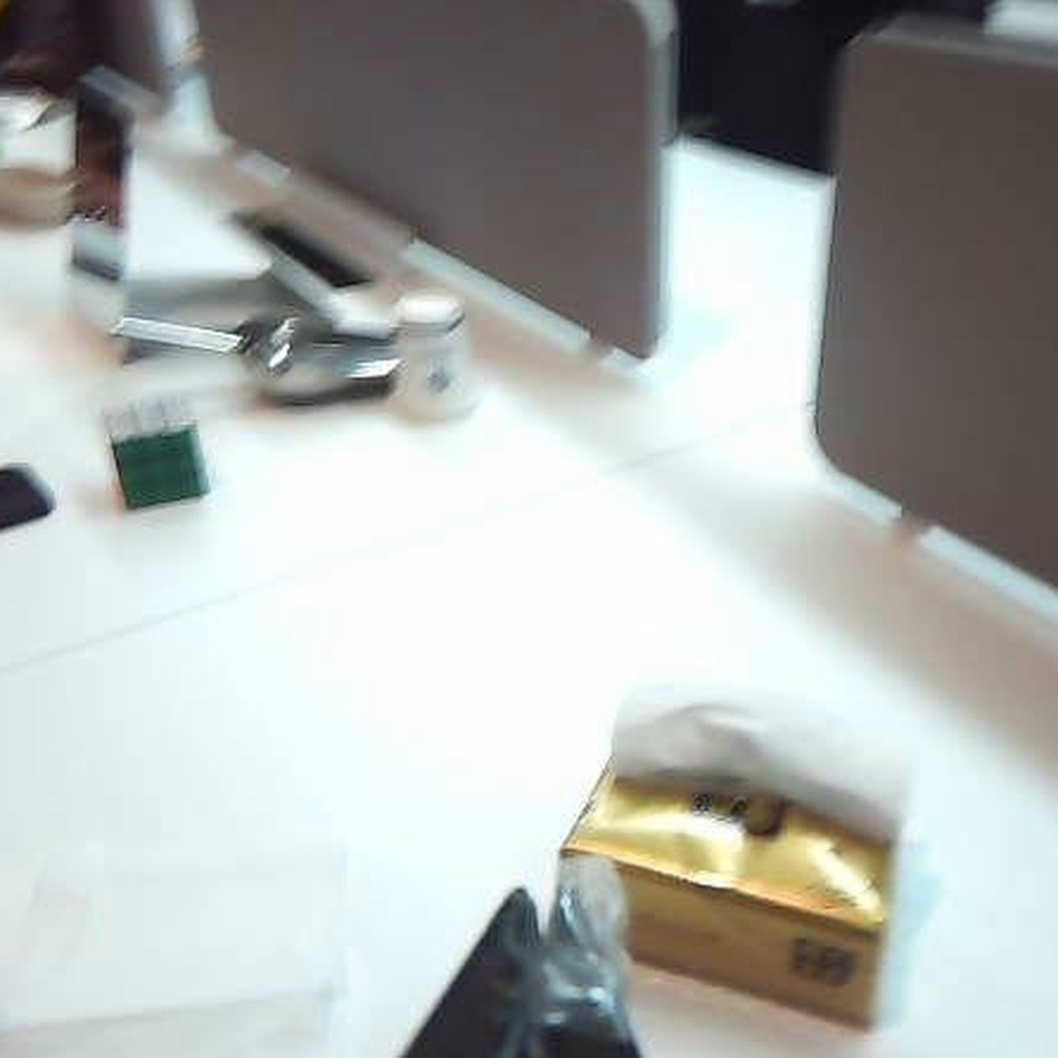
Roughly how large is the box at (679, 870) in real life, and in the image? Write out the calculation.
True size ~ 13.0 cm
Opposite edges: (567, 837), (885, 932)
Size in pixels = sqrt((885 - 567)**2 + (932 - 837)**2) = 332 px
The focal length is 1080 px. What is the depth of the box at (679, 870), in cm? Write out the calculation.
Depth = focal length * true size / size in pixels = 1080 * 13.0 / 332 = 42.3 cm
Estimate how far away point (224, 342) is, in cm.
100.2
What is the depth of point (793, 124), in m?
2.232
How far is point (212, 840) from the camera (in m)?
0.517
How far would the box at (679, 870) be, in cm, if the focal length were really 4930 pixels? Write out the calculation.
Depth = focal length * true size / size in pixels = 4930 * 13.0 / 332 = 193.0 cm
